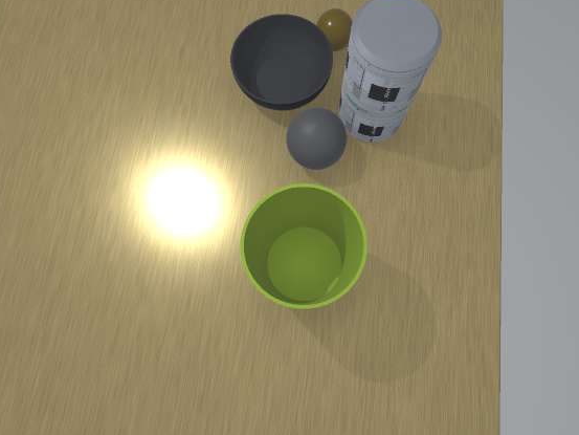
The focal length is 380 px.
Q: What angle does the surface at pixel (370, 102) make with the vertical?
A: 0°
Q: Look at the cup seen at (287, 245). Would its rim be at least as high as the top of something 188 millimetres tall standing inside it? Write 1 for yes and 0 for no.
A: 0
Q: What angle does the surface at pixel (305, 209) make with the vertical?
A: 4°
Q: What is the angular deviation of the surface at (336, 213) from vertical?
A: 2°
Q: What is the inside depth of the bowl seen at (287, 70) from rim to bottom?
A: 35 millimetres
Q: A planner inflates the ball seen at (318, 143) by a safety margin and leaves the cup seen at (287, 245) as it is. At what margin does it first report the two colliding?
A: 47 millimetres
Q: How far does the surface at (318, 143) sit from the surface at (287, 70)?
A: 120 millimetres
